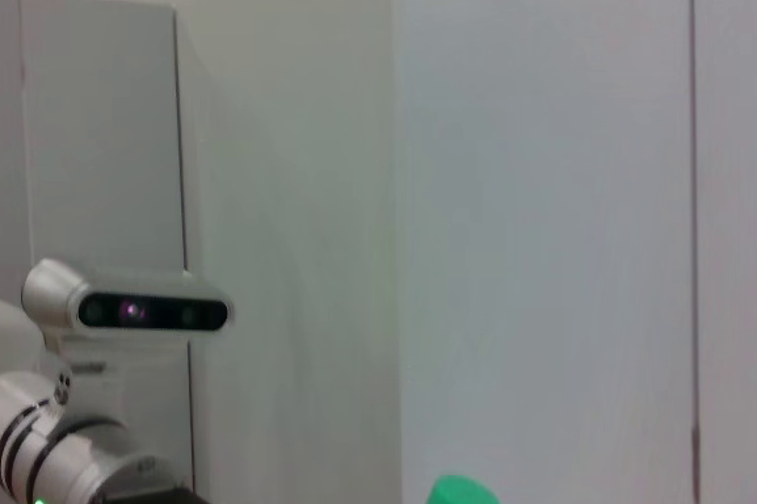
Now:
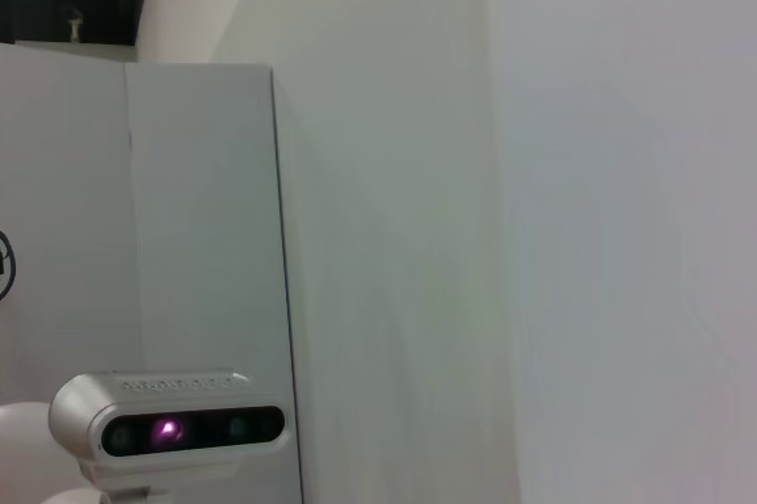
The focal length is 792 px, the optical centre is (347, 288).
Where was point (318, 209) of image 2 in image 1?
[219, 155]
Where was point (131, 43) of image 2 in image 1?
out of view
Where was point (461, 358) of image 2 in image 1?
[353, 303]
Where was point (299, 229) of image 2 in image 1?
[199, 174]
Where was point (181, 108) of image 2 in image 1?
[79, 43]
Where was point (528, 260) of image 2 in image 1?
[419, 209]
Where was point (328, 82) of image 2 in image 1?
[234, 28]
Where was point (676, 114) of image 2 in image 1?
[554, 82]
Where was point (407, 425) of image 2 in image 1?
[299, 366]
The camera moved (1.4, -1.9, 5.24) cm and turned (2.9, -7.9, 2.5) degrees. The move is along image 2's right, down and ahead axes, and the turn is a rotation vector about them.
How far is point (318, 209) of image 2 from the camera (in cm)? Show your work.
Match in image 1: (219, 155)
Lens distortion: small
Without the rotation = (219, 155) rotated by (-2.9, 7.9, -2.5) degrees = (325, 201)
Disparity in y = 201 - 209 = -8 px, too small to triangulate
Estimated depth ~ 147.9 cm
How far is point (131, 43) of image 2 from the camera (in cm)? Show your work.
Match in image 1: out of view, so can't triangulate
Estimated depth ~ 354.5 cm
